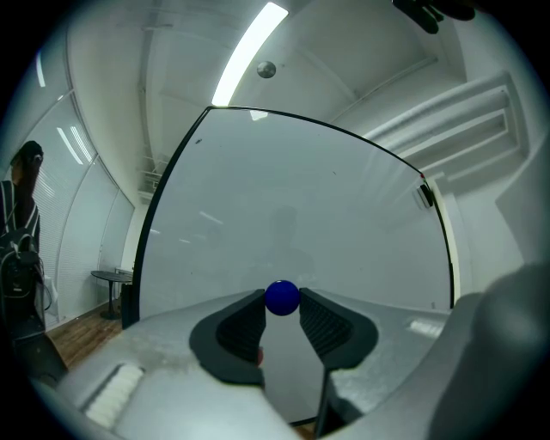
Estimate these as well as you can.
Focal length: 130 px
Answer this for the image: the spot at [326, 286] closer to the camera than the magnet seen at [282, 296]? Yes or no?
no
Find the distance between the spot at [314, 186] and the camera. (Unit: millimeters)
about 291 mm
Quick sanity check: the spot at [253, 161] more than 200 mm out from the camera? Yes or no?
yes
Depth to the spot at [363, 284], please. (Unit: millimeters)
about 231 mm
Give the depth of the spot at [334, 183] relative to the camera. (Unit: millimeters)
about 308 mm
depth from camera for the spot at [244, 192]
(Unit: millimeters)
about 251 mm
Guess how far the spot at [377, 296] is from the lens. (Unit: millimeters)
about 226 mm
